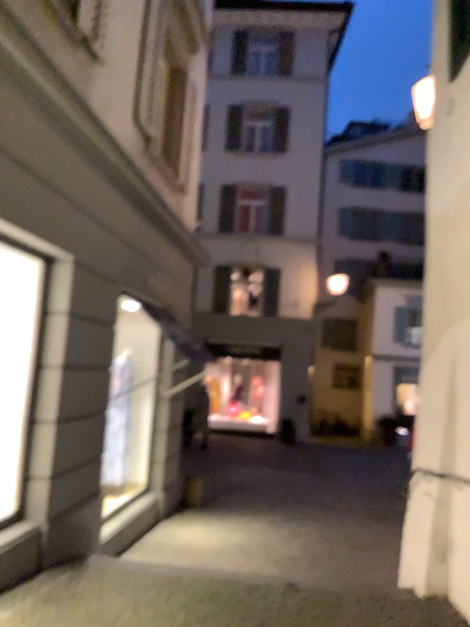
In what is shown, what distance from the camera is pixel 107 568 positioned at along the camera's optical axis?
3.78 m

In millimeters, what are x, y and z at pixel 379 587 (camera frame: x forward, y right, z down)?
(3830, 1048, 2026)

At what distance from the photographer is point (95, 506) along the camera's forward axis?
172 inches

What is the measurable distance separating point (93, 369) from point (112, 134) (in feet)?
6.64

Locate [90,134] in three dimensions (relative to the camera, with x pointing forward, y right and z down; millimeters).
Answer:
(3930, -1062, -1272)

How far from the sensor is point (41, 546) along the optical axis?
3787 millimetres

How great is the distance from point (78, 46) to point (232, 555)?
4057 mm

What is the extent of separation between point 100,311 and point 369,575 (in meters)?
2.99

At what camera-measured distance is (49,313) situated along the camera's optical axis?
4.04 metres

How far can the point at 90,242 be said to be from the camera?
425 cm

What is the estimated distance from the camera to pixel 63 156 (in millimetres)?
3656

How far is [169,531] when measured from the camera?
189 inches

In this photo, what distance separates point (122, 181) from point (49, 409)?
6.82ft

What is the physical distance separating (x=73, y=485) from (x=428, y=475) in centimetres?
278

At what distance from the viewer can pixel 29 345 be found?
4.06 m

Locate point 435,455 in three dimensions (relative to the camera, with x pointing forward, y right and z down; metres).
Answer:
(4.16, 1.58, 1.17)

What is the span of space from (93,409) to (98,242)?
137 cm

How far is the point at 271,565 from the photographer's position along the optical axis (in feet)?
13.3
